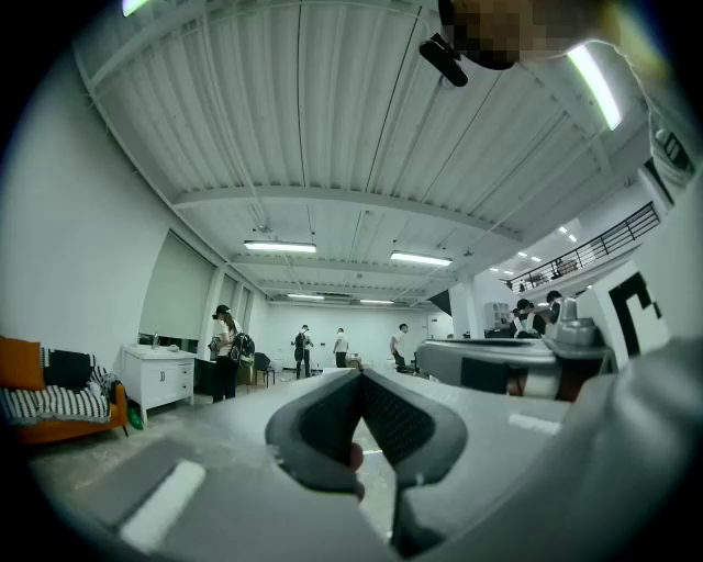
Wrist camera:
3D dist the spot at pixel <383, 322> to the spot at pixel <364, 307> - 81 centimeters
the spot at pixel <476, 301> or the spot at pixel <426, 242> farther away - the spot at pixel <476, 301>
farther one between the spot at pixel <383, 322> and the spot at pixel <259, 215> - the spot at pixel <383, 322>
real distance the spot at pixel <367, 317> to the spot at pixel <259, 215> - 422 centimeters
